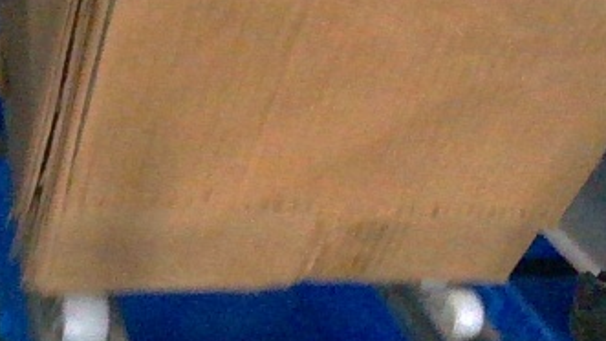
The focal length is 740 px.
camera range to the box at column 293, row 65:
31cm.
